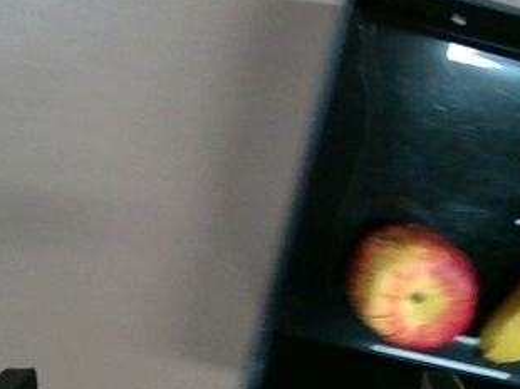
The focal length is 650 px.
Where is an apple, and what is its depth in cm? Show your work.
Location: (411, 280)
Opposite edges: (349, 286), (477, 286)
Size in pixels = 477 − 349 = 128 px
Actual size ≈ 7.3 cm
Depth = focal length × actual size ÷ size in pixels = 650 × 7.3 ÷ 128 = 37.1 cm
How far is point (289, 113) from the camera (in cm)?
42.2
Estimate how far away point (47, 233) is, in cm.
43.7
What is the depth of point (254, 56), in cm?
41.6
